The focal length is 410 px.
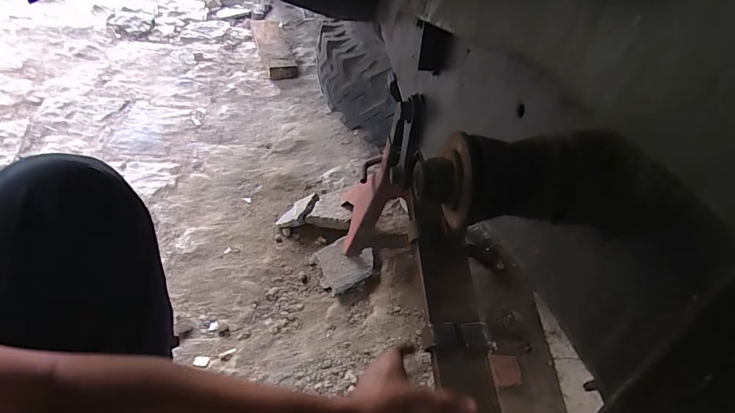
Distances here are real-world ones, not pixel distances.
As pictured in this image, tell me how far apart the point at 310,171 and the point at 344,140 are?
0.565 ft

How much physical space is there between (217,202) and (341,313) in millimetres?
422

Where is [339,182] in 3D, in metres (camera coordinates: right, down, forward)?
(-0.071, -0.062, 1.051)

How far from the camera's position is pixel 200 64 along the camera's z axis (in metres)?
1.363

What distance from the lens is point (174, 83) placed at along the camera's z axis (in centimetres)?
127.8

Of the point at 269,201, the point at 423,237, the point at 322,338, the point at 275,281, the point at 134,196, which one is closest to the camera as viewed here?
the point at 134,196

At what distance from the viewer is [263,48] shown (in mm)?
1418

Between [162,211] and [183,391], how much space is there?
2.328ft

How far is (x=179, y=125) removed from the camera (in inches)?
44.94

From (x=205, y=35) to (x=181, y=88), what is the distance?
0.372 metres

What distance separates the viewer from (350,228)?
0.855m

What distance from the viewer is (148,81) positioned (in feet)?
4.169

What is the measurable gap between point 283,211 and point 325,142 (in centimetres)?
29.7

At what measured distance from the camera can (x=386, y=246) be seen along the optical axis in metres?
0.863

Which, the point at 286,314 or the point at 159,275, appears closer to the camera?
the point at 159,275

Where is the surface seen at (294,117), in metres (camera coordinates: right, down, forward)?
(-0.220, -0.269, 1.252)

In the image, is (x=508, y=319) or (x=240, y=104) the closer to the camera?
(x=508, y=319)

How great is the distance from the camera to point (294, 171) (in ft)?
3.531

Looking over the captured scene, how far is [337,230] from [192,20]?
1.168m

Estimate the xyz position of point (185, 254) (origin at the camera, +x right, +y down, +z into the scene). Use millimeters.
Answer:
(-381, 101, 868)

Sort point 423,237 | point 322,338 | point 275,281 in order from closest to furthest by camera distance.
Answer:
point 423,237
point 322,338
point 275,281

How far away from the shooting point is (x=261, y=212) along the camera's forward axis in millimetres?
978

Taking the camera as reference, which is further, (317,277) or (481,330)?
(317,277)
